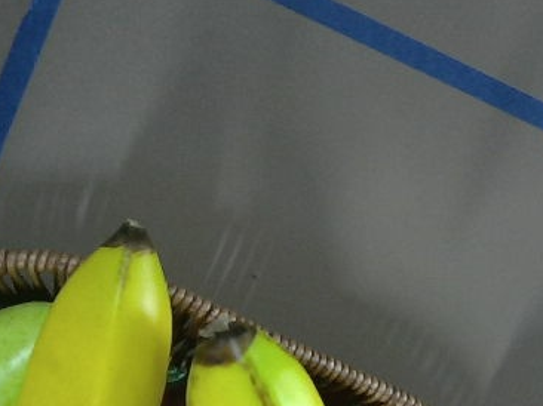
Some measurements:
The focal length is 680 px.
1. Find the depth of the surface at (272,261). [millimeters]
277 millimeters.
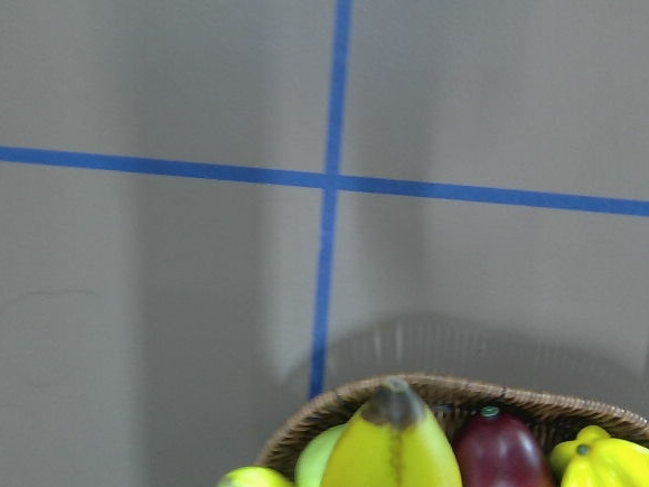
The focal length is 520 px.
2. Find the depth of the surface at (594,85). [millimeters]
329 millimeters.
